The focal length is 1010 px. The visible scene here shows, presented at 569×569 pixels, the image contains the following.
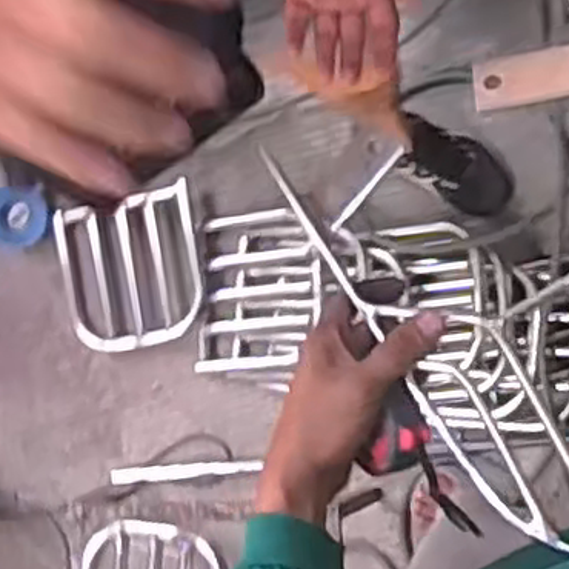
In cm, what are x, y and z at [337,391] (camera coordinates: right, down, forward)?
(3.2, 6.5, 60.3)

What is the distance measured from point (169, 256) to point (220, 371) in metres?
0.204

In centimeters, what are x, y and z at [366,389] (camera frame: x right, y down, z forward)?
(5.0, 6.4, 60.1)

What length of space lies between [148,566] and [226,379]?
1.357ft

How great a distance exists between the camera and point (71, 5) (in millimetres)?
385

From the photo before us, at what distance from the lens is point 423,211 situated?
5.330ft

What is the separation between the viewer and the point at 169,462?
1681mm

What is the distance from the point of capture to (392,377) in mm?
608

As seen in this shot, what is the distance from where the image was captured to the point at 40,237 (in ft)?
5.653

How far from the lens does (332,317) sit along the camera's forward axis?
658 mm

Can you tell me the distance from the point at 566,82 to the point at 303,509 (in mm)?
332

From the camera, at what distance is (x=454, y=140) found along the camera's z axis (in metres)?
1.558

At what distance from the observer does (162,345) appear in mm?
1670

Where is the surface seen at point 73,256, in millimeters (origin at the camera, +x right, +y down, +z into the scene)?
(-345, -41, 1718)

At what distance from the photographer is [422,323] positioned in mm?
614
